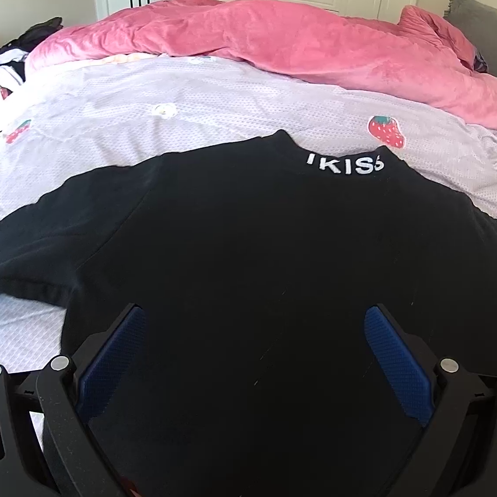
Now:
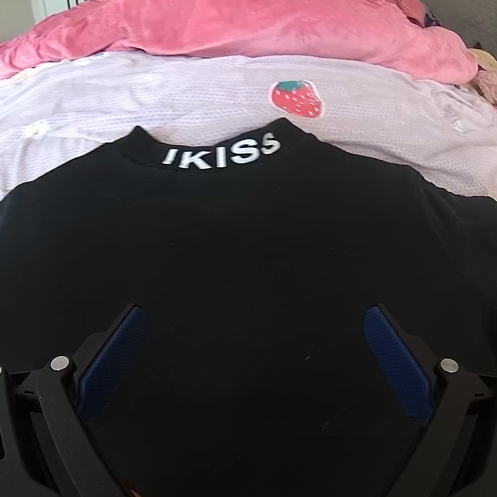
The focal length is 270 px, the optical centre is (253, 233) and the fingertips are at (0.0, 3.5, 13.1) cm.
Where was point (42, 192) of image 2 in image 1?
[193, 164]
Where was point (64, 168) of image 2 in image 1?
[217, 148]
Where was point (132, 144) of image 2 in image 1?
[281, 142]
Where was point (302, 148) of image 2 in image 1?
[399, 170]
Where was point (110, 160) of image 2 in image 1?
[265, 151]
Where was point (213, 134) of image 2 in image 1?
[334, 148]
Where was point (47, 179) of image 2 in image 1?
[198, 154]
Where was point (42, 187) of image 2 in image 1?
[192, 160]
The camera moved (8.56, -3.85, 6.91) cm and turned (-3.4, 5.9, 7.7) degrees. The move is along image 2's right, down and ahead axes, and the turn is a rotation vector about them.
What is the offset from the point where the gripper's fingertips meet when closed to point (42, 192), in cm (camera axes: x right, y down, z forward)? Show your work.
In image 1: (193, 164)
Lens distortion: too large to triangulate
Estimated depth ≈ 16.6 cm
Right of the camera ≈ -16.9 cm
Down from the camera ≈ -3.3 cm
From the fingertips = (right, down, depth) - fingertips = (-16.9, -3.3, 16.6) - (0.0, 3.5, 13.1) = (-16.9, -6.8, 3.5) cm
Between the fingers? no
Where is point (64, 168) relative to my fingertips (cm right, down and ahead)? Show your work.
In image 1: (217, 148)
Lens distortion: too large to triangulate
Estimated depth ≈ 18.0 cm
Right of the camera ≈ -15.8 cm
Down from the camera ≈ -5.5 cm
From the fingertips = (right, down, depth) - fingertips = (-15.8, -5.5, 18.0) - (0.0, 3.5, 13.1) = (-15.8, -9.0, 4.9) cm
Between the fingers? no
